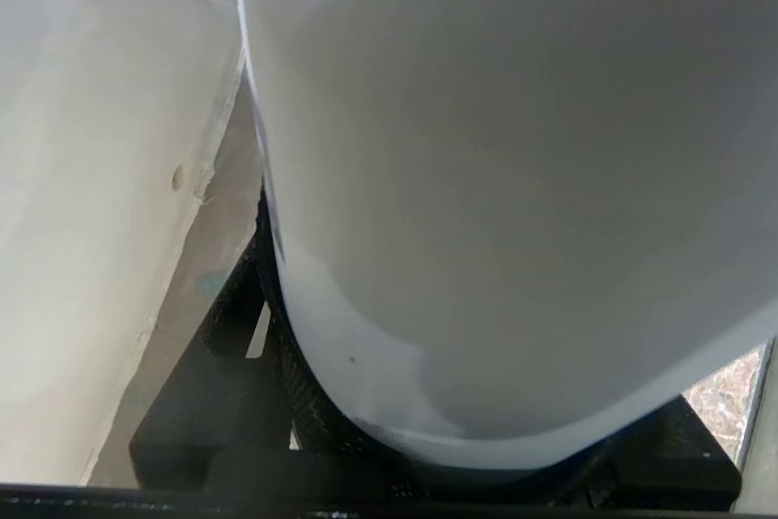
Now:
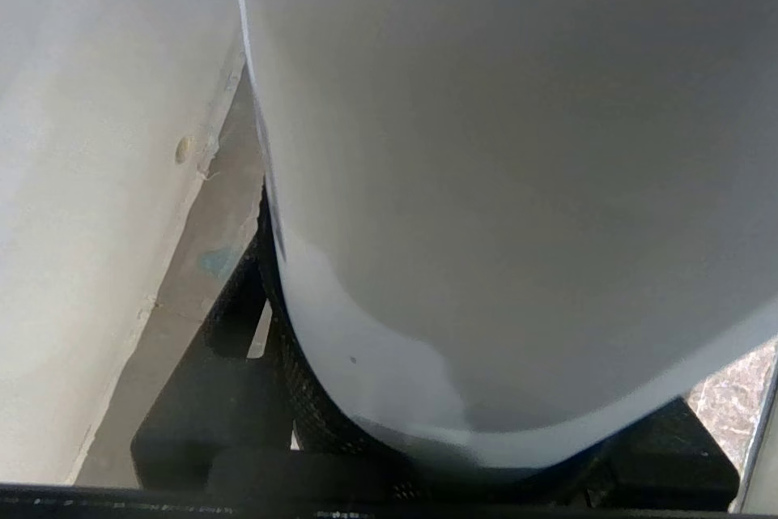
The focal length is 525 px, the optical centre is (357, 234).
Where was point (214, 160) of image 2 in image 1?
[209, 185]
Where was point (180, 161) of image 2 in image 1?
[176, 188]
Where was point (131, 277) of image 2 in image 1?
[131, 299]
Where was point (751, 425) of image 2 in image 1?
[739, 430]
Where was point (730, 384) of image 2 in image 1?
[716, 391]
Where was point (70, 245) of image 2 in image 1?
[71, 270]
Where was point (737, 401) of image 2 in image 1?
[724, 407]
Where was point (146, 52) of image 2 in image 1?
[142, 85]
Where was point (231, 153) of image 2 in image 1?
[227, 178]
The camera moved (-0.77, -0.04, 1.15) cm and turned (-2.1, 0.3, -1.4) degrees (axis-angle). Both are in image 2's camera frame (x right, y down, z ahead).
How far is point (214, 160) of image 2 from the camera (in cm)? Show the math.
Same point in image 1: (209, 185)
Lens distortion: small
With the camera's turn undone = (209, 185) rotated by (2.1, -0.3, 1.4) degrees = (207, 162)
Disparity in x = 207 - 214 = -7 px, too small to triangulate
Depth ≈ 36.3 cm
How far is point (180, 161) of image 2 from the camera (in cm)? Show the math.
Same point in image 1: (176, 188)
Lens distortion: small
With the camera's turn undone = (176, 188) rotated by (2.1, -0.3, 1.4) degrees = (174, 164)
Disparity in x = 174 - 180 = -6 px, too small to triangulate
Depth ≈ 32.6 cm
